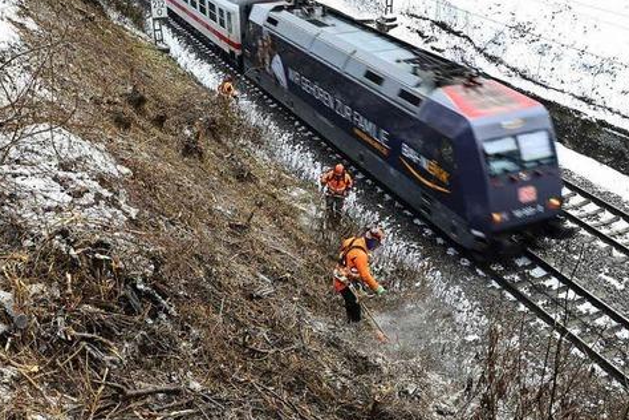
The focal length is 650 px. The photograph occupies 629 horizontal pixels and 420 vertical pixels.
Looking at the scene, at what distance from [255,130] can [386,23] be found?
425 inches

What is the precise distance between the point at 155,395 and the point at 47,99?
7707mm

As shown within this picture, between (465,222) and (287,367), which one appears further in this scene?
(465,222)

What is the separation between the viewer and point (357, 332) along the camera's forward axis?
968cm

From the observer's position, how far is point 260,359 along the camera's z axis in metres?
6.96

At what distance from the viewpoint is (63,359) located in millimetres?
5707

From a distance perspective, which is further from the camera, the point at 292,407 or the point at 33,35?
the point at 33,35

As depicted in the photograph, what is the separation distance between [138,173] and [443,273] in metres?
5.55

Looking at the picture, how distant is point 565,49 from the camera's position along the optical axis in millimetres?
20433

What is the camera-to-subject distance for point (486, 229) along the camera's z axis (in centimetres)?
1117

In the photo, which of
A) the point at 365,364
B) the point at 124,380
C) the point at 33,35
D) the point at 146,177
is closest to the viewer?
the point at 124,380

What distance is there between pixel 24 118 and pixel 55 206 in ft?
7.60

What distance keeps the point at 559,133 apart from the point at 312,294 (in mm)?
11318

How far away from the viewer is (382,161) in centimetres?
1355

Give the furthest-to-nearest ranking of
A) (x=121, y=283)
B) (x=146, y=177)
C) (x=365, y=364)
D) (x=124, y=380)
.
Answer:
(x=146, y=177), (x=365, y=364), (x=121, y=283), (x=124, y=380)

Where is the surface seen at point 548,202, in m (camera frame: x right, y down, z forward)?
(4.07, -0.12, 11.65)

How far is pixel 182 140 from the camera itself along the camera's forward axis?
14.3 meters

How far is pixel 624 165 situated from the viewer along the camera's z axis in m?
16.6

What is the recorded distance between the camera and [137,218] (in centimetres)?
846

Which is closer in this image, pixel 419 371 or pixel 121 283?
pixel 121 283

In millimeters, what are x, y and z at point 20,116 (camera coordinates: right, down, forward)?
(-3915, -1248, 8461)

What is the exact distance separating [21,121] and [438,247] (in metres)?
7.53

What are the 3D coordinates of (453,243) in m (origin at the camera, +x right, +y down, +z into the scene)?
(2.59, 0.64, 12.39)
